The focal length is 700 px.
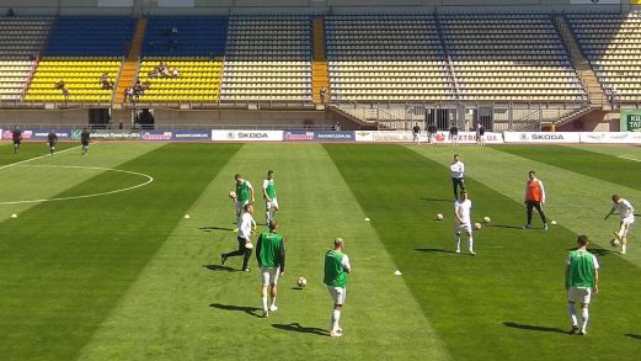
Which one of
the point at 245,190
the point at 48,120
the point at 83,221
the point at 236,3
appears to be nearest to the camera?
the point at 245,190

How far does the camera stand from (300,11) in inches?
2767

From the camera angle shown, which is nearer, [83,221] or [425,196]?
[83,221]

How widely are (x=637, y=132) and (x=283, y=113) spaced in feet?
89.3

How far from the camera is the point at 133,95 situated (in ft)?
193

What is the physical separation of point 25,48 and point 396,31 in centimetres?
3583

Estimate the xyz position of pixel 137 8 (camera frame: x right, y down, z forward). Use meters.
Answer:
(-18.63, -17.50, 68.78)

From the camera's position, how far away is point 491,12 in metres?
70.9

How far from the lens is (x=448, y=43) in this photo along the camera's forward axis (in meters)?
67.3

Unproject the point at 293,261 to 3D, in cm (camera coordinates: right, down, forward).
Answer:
(-70, 193, 1722)

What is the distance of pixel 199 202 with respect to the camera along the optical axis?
82.2 ft

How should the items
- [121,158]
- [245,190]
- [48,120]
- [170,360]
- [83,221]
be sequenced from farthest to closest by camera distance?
[48,120]
[121,158]
[83,221]
[245,190]
[170,360]

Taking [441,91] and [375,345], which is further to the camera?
[441,91]

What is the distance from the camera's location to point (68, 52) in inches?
2504

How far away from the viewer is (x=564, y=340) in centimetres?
1255

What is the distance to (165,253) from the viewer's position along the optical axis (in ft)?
57.4

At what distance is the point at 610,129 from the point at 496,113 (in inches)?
344

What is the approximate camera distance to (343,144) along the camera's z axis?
5131cm

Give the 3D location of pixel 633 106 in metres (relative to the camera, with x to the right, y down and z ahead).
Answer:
(25.11, -6.19, 60.85)

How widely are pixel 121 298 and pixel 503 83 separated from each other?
53.7 meters

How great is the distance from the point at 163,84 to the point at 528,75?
31.9 m

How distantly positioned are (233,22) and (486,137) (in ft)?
91.6

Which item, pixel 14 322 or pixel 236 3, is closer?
pixel 14 322
